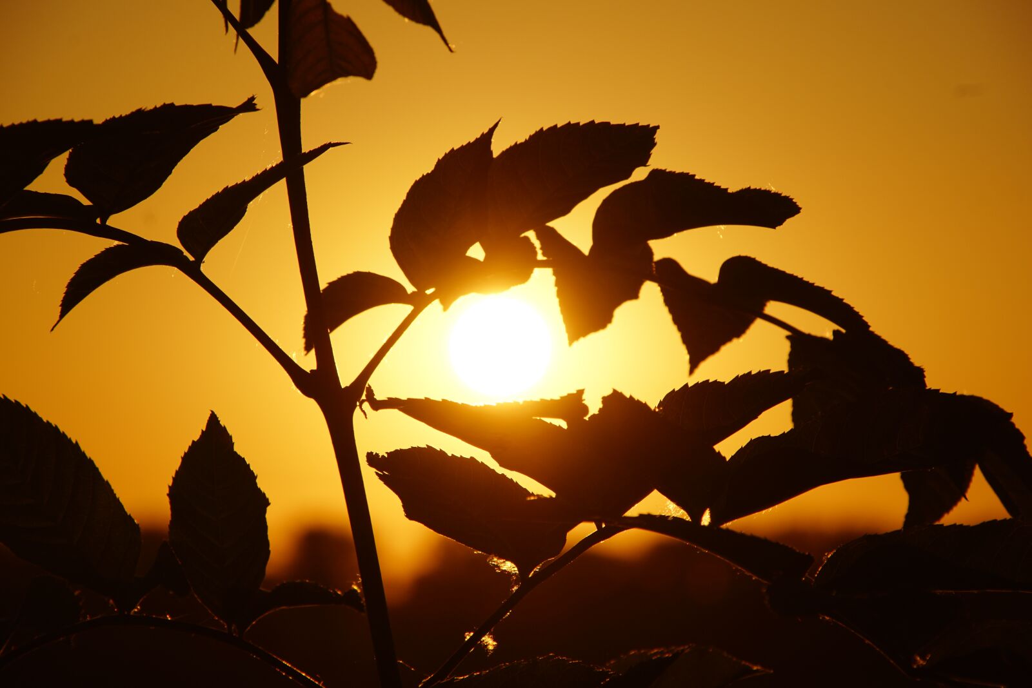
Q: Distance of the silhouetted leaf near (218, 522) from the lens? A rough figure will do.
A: Close to 33 centimeters.
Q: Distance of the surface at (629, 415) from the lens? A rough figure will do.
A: Close to 28 centimeters.
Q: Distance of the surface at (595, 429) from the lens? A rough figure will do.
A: Close to 29 centimeters.
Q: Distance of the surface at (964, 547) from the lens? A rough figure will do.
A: Close to 28 centimeters.
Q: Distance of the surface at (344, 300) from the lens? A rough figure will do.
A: Close to 36 centimeters.
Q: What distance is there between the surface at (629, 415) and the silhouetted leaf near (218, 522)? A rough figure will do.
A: About 13 centimeters.
